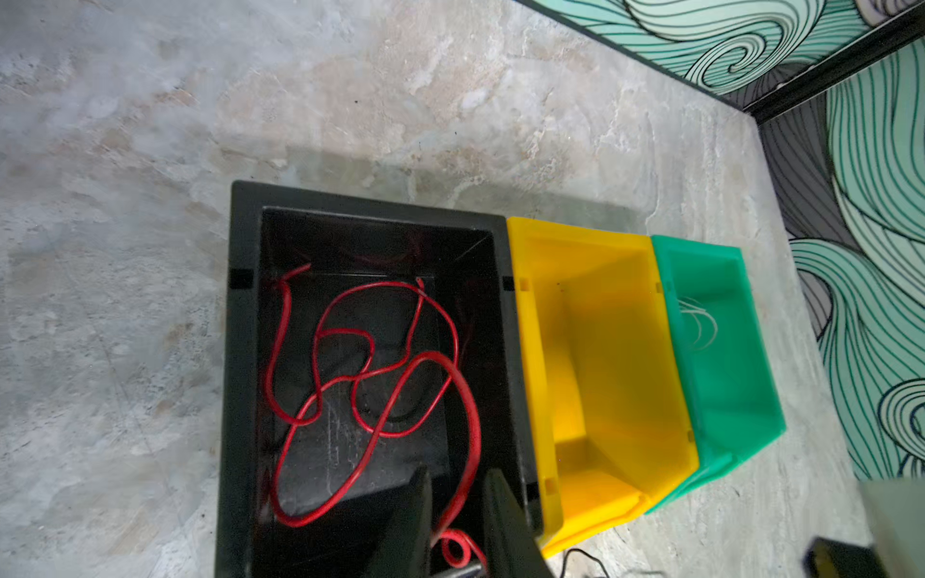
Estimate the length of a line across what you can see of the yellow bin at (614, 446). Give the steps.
Actual size ≈ 18.5 cm
Opposite edges: (591, 229), (621, 523)
Apparent size = √((621 − 591)² + (523 − 229)²) = 296 px
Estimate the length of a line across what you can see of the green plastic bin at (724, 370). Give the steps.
Actual size ≈ 18.2 cm
Opposite edges: (718, 245), (718, 477)
Apparent size = 477 − 245 = 232 px
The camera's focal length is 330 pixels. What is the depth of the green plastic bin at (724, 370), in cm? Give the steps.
Distance = focal length × actual size ÷ apparent size = 330 × 18.2 ÷ 232 = 25.9 cm
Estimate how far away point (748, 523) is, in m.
0.34
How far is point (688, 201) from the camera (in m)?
0.41
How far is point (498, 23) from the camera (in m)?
0.32
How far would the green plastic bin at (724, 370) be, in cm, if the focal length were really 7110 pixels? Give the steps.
Distance = focal length × actual size ÷ apparent size = 7110 × 18.2 ÷ 232 = 557.8 cm
